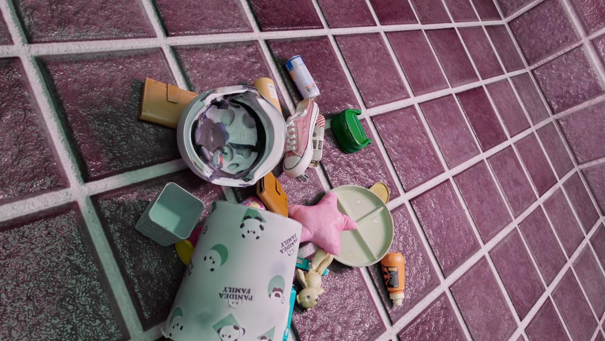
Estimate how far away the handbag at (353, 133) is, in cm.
134.2
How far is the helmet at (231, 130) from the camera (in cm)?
99.6
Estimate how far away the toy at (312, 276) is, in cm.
107.3
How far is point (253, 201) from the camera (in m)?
0.928
